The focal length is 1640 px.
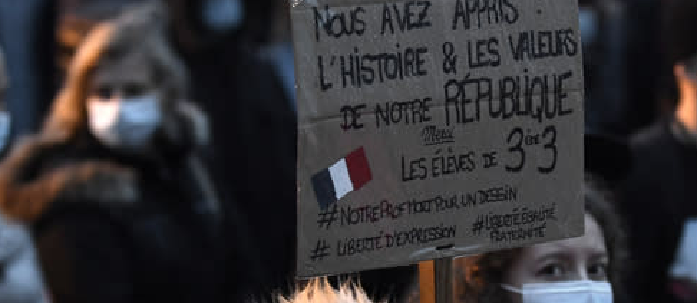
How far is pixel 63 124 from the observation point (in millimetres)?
5694

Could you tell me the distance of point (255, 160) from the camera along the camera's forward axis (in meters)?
7.22

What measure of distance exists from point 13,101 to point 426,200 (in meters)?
7.13

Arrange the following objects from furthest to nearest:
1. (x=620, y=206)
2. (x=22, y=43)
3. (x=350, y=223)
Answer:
(x=22, y=43) > (x=620, y=206) > (x=350, y=223)

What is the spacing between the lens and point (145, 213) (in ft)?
17.8

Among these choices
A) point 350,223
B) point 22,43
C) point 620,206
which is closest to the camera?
point 350,223

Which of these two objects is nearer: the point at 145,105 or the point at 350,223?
the point at 350,223

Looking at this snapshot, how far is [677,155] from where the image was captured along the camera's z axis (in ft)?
17.1

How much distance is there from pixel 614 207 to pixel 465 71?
1.76 m

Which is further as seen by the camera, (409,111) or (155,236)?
(155,236)

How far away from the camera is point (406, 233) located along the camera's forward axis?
2.89m

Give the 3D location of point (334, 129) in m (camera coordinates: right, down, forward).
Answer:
(-0.02, -0.04, 2.78)

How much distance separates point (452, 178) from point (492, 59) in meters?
0.23

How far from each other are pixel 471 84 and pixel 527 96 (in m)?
0.14

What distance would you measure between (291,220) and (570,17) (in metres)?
4.07

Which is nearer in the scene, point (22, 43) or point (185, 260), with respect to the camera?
point (185, 260)

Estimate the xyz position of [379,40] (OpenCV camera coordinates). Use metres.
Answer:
(0.05, -0.19, 2.82)

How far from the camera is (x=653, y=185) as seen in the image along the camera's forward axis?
16.8 ft

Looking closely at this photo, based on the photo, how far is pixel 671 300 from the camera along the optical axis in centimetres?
506

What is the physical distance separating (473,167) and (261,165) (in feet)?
14.1

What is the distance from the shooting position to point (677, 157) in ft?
17.1

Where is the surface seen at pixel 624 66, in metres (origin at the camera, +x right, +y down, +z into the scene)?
(1.71, -0.52, 10.08)

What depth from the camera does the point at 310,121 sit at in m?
2.75
